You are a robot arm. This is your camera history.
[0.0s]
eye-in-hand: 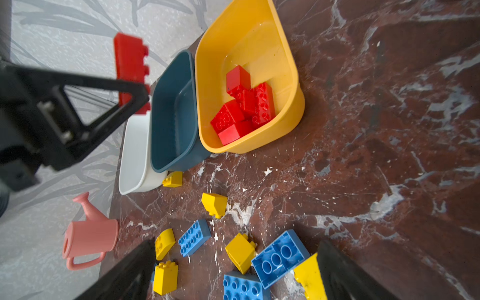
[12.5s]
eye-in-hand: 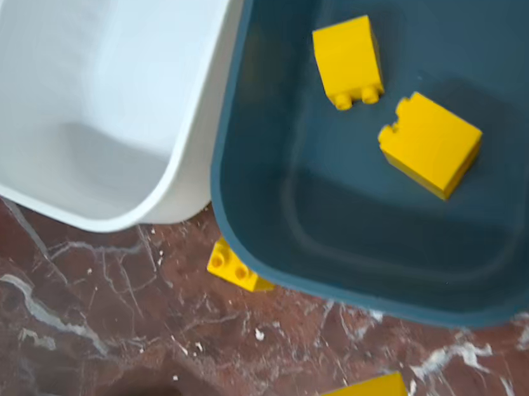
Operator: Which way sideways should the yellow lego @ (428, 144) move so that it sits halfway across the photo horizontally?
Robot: left
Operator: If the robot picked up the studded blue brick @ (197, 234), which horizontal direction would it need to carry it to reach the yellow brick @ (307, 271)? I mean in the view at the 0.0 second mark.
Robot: right
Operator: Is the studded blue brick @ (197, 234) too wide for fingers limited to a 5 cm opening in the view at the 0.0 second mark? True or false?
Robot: False
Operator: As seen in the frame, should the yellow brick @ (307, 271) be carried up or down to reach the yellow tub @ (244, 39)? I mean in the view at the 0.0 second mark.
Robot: up
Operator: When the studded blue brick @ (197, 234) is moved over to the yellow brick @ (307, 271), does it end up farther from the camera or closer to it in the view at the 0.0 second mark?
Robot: closer
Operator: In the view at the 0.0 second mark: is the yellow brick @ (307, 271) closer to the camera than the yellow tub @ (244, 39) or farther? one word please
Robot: closer
